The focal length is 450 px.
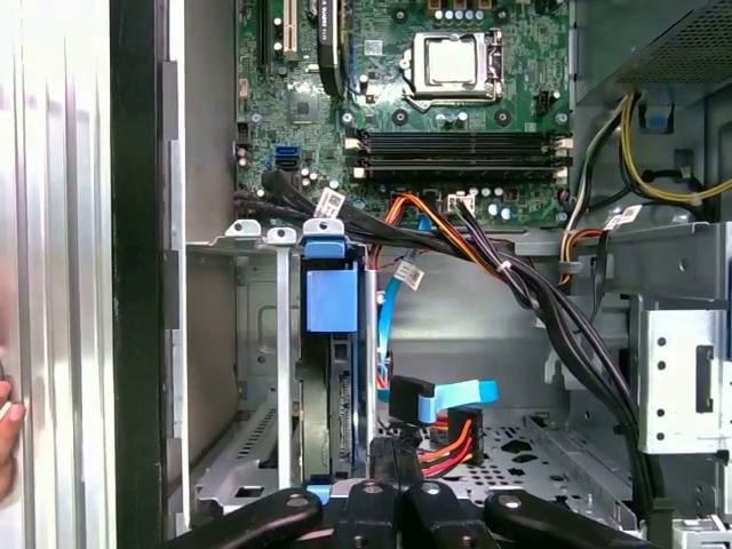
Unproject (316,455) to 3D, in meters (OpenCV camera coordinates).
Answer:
(-0.022, 0.077, 0.198)

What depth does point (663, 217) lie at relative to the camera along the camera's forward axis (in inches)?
11.24

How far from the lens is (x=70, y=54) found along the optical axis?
0.348 meters

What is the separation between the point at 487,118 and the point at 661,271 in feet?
0.540

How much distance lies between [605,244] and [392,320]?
15.7cm

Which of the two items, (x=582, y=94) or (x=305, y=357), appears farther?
(x=582, y=94)

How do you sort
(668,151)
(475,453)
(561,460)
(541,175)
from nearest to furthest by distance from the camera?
1. (475,453)
2. (561,460)
3. (541,175)
4. (668,151)

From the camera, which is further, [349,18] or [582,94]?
[582,94]

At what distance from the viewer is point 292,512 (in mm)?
100

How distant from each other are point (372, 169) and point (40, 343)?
0.963 ft

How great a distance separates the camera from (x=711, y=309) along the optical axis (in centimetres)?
19.5

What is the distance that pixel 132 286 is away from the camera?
0.576 feet

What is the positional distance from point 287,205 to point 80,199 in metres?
0.188

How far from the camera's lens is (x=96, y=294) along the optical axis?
35.2 cm

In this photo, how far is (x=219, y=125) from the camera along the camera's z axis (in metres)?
0.291

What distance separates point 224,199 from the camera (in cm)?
30.1

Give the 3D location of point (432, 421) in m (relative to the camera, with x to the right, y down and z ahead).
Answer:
(0.021, 0.044, 0.140)

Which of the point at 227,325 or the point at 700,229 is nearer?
the point at 700,229

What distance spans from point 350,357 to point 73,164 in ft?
0.967

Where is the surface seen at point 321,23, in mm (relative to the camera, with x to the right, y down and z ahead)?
(-26, -149, 261)

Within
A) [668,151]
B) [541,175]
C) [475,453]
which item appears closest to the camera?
[475,453]

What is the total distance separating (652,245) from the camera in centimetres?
23.5

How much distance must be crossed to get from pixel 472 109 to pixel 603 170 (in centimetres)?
10.9
